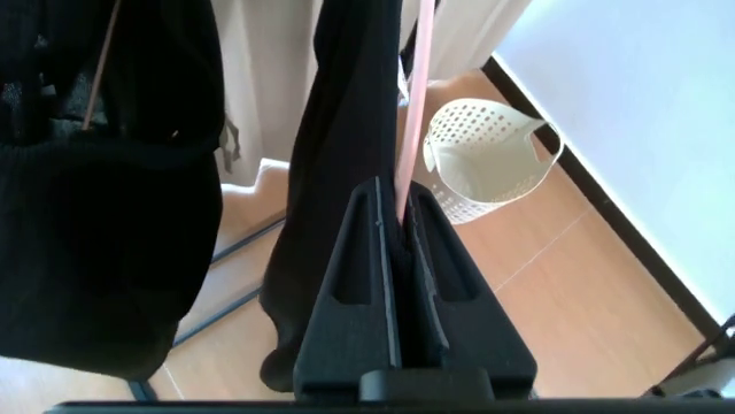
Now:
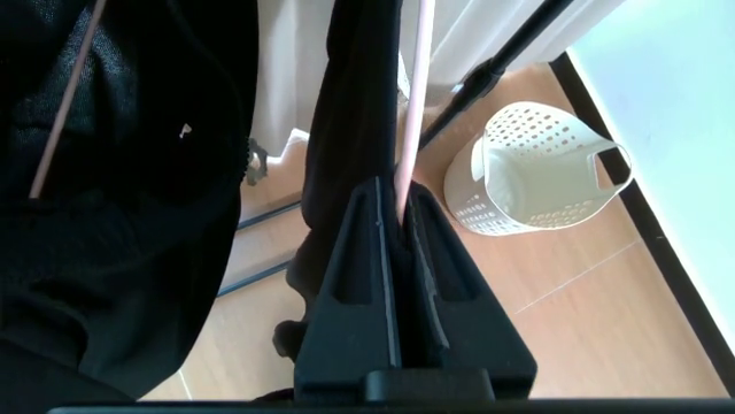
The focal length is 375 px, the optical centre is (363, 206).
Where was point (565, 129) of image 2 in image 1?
[501, 117]
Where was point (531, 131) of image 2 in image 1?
[473, 125]
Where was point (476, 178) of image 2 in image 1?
[430, 169]
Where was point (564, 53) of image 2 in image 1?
[491, 57]
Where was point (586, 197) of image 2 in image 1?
[530, 172]
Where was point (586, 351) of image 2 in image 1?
[565, 315]
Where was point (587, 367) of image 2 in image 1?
[569, 330]
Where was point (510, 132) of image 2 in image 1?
[456, 130]
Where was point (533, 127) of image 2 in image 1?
[474, 121]
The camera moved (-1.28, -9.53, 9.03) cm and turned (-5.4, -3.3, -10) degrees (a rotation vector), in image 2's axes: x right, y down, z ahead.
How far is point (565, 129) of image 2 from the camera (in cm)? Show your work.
Same point in image 1: (501, 117)
Lens distortion: small
With the camera's turn undone = (501, 117) rotated by (5.4, 3.3, 10) degrees = (547, 105)
Parallax in y = 105 - 129 = -24 px
Pixels from centre = 105 - 206 = -101 px
Depth = (focal length * move down - pixels from centre * move ahead) / parallax = (375 * (-9.53) - (-101) * 9.03) / (-24) = (-3573.75 - (-912.03)) / (-24) = -2661.72 / (-24) = 110.9 cm
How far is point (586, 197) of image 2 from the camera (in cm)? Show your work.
Same point in image 1: (530, 172)
Lens distortion: small
With the camera's turn undone = (530, 172) rotated by (5.4, 3.3, 10) degrees = (565, 167)
Parallax in y = 167 - 197 = -30 px
Pixels from centre = 167 - 206 = -39 px
Depth = (focal length * move down - pixels from centre * move ahead) / parallax = (375 * (-9.53) - (-39) * 9.03) / (-30) = (-3573.75 - (-352.17)) / (-30) = -3221.58 / (-30) = 107.4 cm
